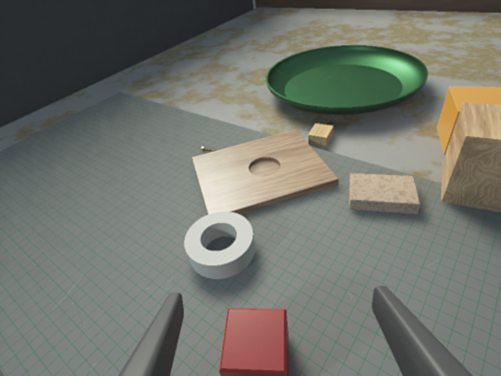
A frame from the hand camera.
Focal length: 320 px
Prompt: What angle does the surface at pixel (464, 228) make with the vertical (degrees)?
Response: 90

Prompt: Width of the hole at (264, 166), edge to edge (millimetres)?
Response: 36

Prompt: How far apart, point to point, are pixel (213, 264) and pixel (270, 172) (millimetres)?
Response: 140

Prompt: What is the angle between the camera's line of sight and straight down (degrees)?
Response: 49

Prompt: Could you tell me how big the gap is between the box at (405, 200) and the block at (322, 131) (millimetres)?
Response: 72

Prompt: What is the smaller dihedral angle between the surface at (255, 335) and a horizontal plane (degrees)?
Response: 0

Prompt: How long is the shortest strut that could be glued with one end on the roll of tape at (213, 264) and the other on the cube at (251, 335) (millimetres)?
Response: 47

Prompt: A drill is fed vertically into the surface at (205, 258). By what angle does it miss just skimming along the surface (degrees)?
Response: 90

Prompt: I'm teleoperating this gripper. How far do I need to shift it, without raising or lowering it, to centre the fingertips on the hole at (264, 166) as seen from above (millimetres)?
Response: 208

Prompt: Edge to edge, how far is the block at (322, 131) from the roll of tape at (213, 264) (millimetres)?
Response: 156

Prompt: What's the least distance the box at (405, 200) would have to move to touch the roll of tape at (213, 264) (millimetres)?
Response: 96

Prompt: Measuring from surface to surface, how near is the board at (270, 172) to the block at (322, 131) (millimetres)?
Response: 6

